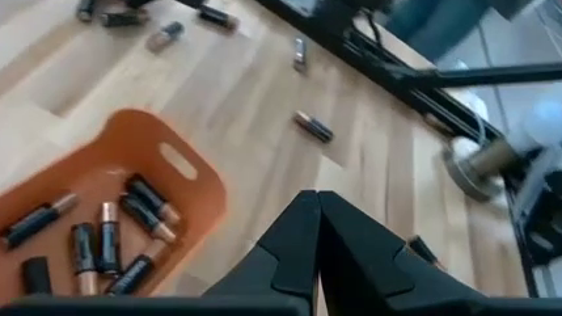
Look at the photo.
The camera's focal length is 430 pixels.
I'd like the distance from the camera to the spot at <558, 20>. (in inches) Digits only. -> 198.1
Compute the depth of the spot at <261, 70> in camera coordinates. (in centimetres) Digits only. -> 49.3
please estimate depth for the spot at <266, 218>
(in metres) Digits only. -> 0.378
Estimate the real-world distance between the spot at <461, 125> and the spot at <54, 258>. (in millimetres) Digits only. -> 579
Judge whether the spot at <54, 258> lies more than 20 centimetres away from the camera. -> Yep.
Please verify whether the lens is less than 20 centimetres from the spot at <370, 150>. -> Nope.
